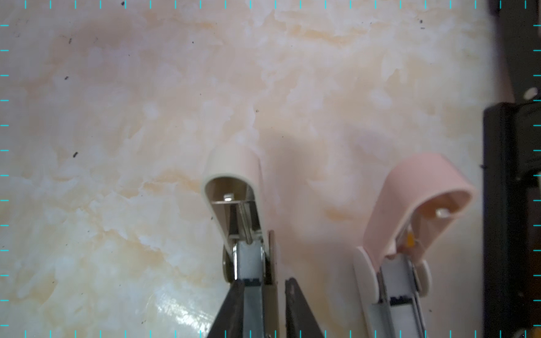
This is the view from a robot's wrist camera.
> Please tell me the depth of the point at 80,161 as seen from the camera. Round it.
~6 inches
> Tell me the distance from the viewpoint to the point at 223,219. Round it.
~4 inches
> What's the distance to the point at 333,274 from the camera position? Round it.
~5 inches
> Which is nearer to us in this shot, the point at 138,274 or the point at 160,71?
the point at 138,274
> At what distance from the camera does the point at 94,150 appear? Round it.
~6 inches
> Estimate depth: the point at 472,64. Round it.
~6 inches
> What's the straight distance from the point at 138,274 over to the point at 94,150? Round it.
~4 inches
